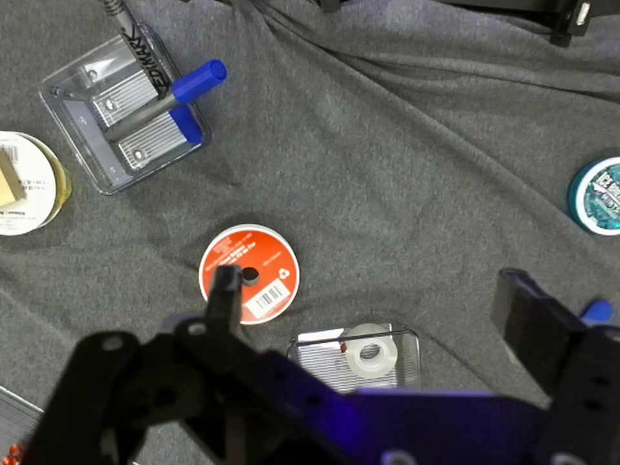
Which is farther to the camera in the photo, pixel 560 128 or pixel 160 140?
pixel 560 128

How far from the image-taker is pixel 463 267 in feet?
1.714

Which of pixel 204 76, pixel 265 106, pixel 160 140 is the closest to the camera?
pixel 204 76

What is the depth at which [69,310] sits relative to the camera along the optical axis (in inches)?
19.24

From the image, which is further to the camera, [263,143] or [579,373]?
[263,143]

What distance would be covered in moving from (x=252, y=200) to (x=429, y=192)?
185 millimetres

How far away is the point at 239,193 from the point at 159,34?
171 mm

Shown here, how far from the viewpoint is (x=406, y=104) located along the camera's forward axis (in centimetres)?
47.6

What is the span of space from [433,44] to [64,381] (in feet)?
1.482

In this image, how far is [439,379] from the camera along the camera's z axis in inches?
21.41

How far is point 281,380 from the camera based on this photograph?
0.091 m

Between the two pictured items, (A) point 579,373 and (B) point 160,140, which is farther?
(B) point 160,140

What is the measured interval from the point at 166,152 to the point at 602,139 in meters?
0.440

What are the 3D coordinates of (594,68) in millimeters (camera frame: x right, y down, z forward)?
(279, -162, 482)

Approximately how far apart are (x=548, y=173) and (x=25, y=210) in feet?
1.740

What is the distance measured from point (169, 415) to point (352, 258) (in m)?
0.405

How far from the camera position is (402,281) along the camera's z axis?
1.703 ft

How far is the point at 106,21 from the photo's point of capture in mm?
443

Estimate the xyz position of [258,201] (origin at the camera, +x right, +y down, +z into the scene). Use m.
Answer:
(-0.054, -0.032, 0.490)

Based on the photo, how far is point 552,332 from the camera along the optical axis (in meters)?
0.133

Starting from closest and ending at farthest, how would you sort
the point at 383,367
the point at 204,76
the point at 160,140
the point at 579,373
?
1. the point at 579,373
2. the point at 204,76
3. the point at 160,140
4. the point at 383,367

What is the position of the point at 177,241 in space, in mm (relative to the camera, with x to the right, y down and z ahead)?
(-138, 10, 487)

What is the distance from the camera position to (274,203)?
49.2 centimetres
